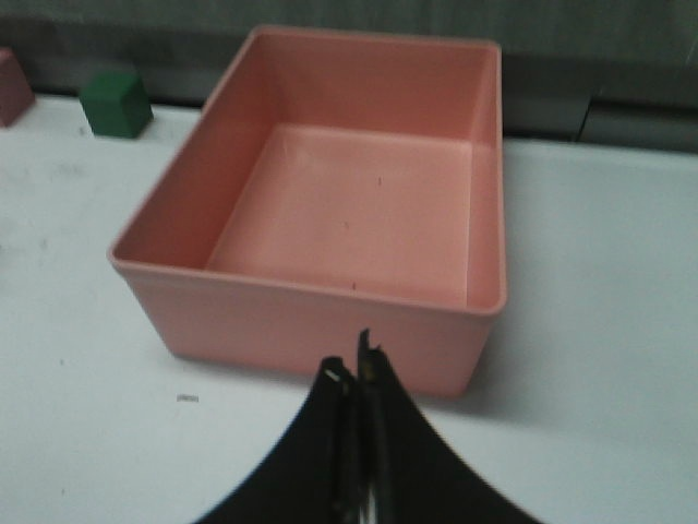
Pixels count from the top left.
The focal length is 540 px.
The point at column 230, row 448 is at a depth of 13.6 inches.
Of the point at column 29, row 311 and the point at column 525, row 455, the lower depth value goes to the point at column 525, row 455.
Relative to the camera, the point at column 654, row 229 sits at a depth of 19.2 inches.
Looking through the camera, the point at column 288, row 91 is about 22.5 inches away.
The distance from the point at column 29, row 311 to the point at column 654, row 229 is 21.1 inches.
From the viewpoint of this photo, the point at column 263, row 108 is 22.1 inches away.
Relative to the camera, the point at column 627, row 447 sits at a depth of 13.5 inches.
